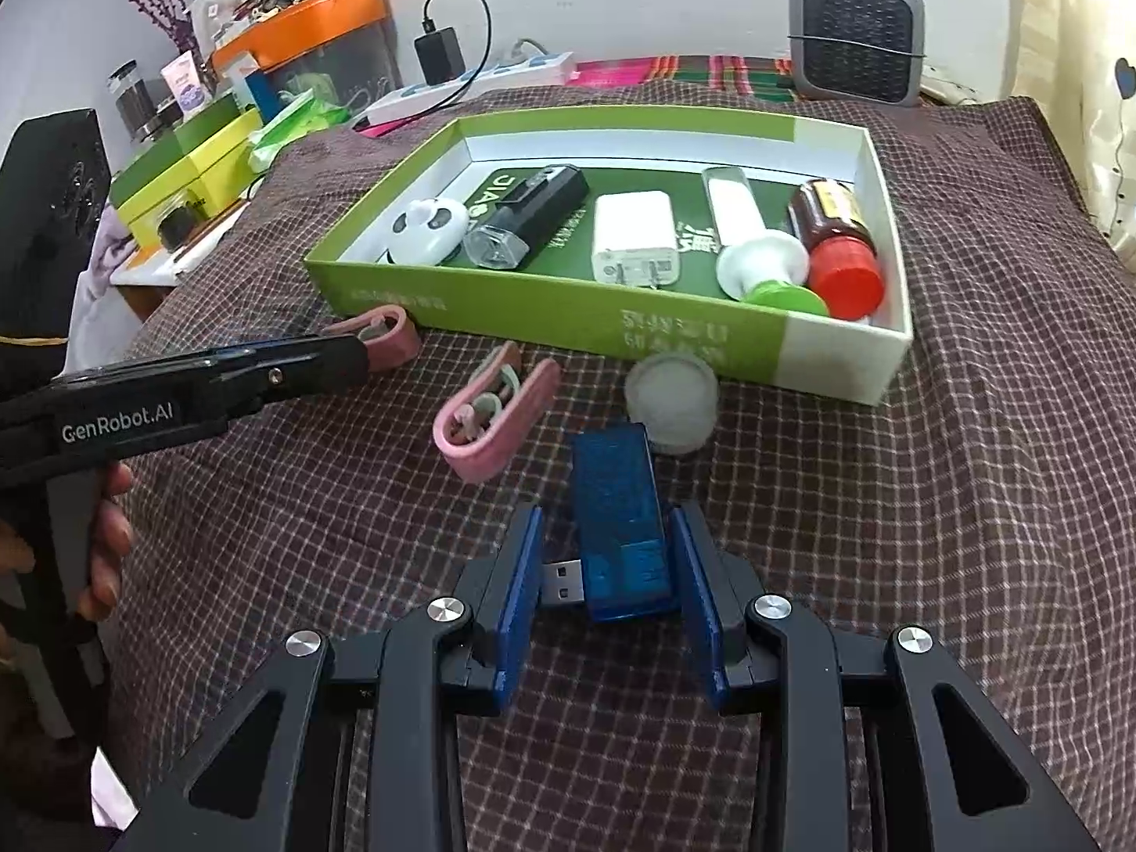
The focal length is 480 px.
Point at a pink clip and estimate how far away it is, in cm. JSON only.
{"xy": [472, 455], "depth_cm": 13.5}
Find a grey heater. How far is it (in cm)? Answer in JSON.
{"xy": [855, 24], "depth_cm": 26.0}
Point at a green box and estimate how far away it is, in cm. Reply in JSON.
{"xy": [746, 342], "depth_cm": 13.9}
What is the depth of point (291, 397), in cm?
13.5
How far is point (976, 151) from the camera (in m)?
0.228
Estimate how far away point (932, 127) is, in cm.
25.6
